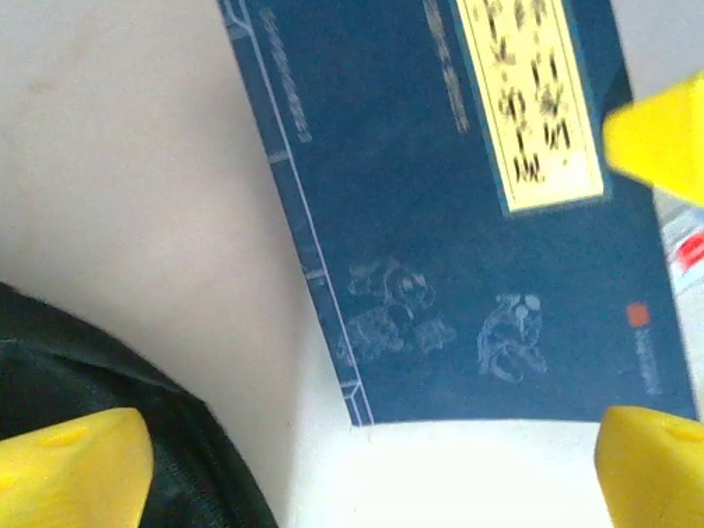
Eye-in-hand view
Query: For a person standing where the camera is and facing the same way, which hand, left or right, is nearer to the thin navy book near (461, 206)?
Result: right
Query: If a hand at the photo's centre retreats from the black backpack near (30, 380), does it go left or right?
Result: right
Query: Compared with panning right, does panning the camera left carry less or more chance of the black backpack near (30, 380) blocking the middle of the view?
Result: more
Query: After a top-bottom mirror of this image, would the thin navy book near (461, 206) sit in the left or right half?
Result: right
